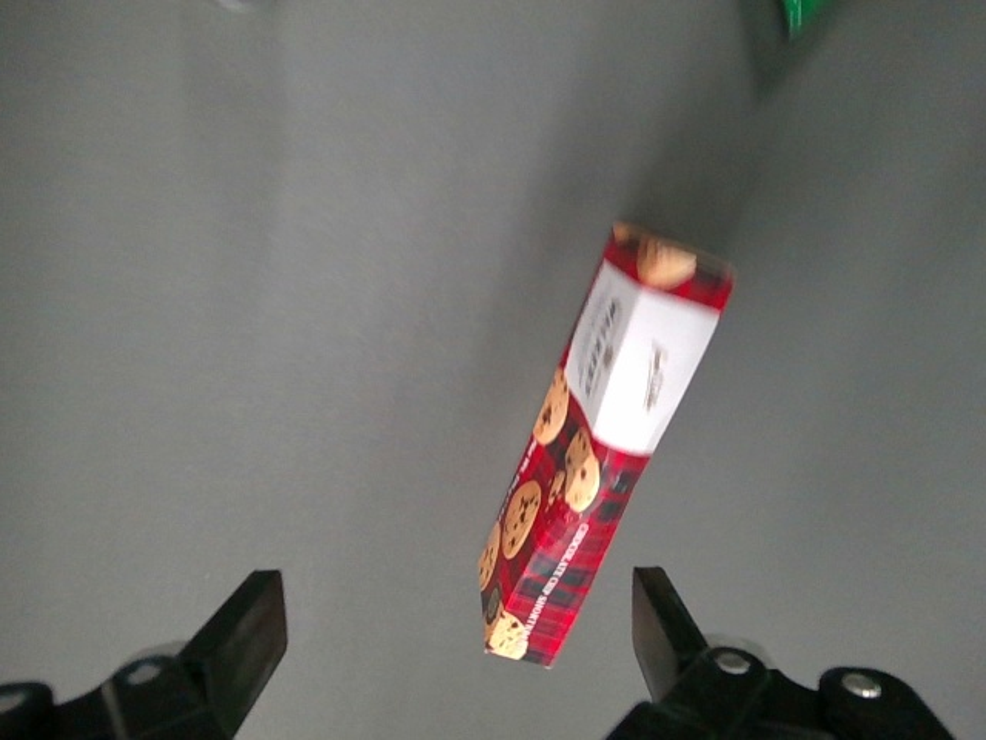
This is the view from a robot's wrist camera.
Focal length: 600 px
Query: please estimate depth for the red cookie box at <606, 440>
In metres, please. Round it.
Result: Looking through the camera, the red cookie box at <606, 440> is about 0.30 m away.
